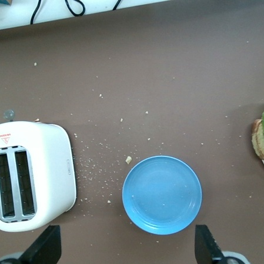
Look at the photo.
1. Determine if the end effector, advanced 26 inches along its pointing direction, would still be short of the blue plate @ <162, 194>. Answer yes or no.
no
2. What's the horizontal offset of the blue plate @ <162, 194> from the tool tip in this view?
right 2.3 inches
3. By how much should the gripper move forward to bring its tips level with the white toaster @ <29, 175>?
~11.7 inches
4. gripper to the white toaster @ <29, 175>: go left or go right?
left
